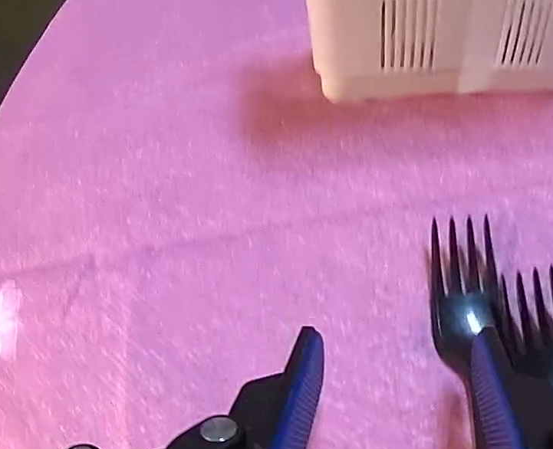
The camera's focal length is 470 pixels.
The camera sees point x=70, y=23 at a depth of 344 millimeters.
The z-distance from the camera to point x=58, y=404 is 157 millimeters.
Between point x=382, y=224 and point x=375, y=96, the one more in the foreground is point x=382, y=224.
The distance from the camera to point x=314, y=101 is 227 millimeters.
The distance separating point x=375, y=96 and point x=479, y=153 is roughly 58 millimeters.
